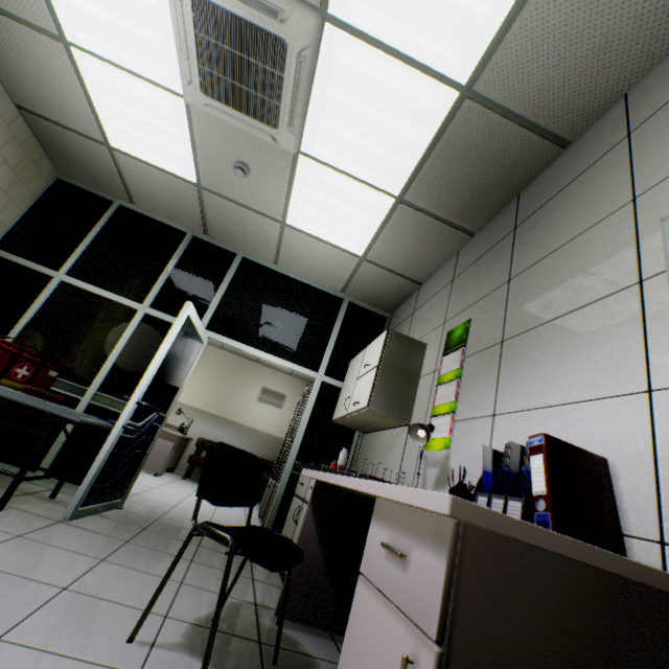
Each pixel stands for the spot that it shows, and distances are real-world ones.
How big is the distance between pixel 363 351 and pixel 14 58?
4.23 m

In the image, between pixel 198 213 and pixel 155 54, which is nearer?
pixel 155 54

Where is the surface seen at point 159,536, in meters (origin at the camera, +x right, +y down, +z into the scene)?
(-1.52, 1.76, 2.91)

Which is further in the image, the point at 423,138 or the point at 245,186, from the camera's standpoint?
the point at 245,186

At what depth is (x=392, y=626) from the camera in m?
0.87

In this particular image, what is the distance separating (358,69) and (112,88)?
2.27 m

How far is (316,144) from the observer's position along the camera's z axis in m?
2.83

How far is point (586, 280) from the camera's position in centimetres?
167

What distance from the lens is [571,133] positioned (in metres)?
2.19

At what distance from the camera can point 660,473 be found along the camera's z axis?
3.54 feet

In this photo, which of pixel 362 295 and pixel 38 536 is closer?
pixel 38 536

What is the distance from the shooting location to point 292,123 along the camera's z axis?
8.73ft

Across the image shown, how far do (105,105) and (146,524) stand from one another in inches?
156

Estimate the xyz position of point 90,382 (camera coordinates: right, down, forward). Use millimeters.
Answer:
(-2675, 521, 3666)

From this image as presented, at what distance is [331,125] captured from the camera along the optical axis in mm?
2645

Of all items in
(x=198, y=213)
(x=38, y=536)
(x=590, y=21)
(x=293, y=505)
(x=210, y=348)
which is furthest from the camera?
(x=210, y=348)

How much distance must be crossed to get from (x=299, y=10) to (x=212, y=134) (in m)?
1.38

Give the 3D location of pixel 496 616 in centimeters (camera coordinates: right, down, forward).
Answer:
(36, 64, 76)

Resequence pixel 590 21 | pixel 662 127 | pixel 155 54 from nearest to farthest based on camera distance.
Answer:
1. pixel 662 127
2. pixel 590 21
3. pixel 155 54

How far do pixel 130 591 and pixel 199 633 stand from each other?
1.60 ft

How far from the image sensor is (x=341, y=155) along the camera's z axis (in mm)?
2848

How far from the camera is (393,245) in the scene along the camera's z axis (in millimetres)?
3621

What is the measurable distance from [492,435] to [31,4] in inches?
175
